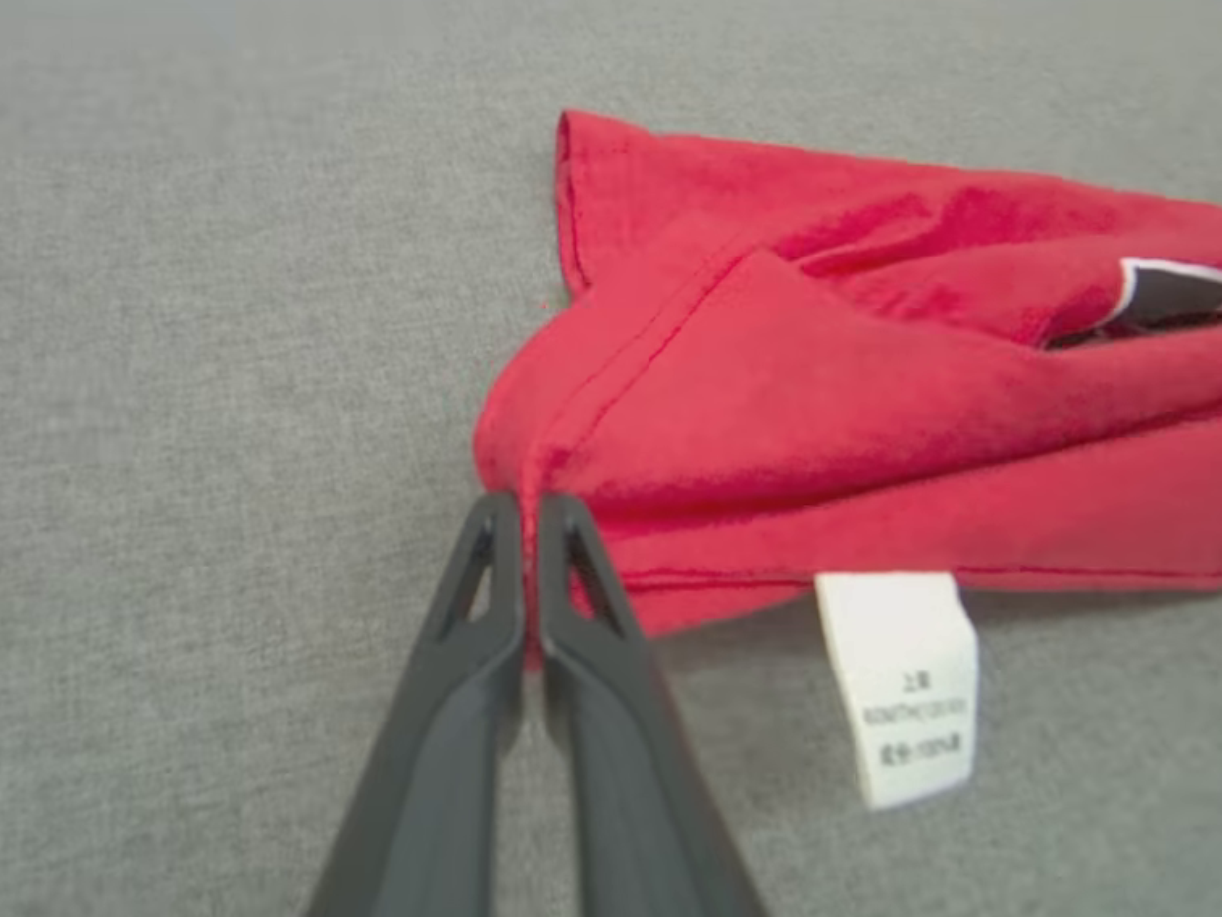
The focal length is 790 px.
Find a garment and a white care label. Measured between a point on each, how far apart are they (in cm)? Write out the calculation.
Garment: at (885, 410), depth ≈ 15.7 cm
White care label: at (909, 685), depth ≈ 11.4 cm
Offset in the image plane ≈ 4.5 cm
Depth offset = 15.7 − 11.4 = 4.3 cm
Distance = √(offset in the image plane² + depth offset²) = √(4.5² + 4.3²) = 6.2 cm
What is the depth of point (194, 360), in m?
0.184
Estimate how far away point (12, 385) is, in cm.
17.5
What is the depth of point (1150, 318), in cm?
19.2
